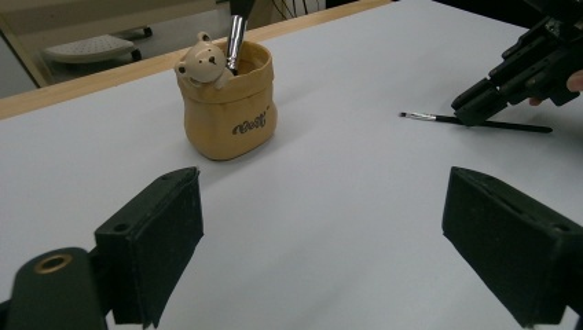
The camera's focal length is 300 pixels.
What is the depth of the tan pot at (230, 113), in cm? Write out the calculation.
True size: about 7.3 cm
Opposite edges: (184, 108), (271, 95)
Size in the image = sqrt((271 - 184)^2 + (108 - 95)^2) = 88 px
Depth = focal length * true size / size in the image = 300 * 7.3 / 88 = 24.9 cm
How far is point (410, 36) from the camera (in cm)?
47.0
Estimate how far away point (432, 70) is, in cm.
39.0
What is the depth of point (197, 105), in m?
0.23
